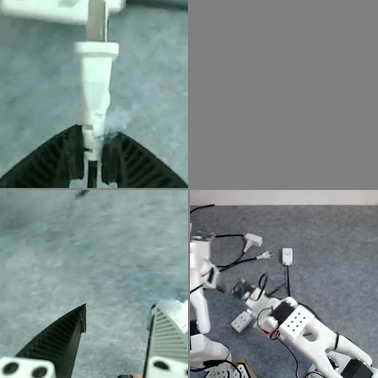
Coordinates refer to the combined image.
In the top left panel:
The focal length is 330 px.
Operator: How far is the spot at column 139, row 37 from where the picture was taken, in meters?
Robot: approx. 0.174 m
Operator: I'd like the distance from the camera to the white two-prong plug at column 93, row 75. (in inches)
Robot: approx. 4.1 in
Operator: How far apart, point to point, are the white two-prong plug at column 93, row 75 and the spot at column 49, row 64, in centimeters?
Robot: approx. 7.8 cm
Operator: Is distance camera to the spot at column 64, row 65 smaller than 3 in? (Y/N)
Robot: N
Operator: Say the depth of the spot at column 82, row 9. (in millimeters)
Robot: approx. 154 mm
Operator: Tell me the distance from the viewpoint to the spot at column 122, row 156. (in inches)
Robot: approx. 4.4 in
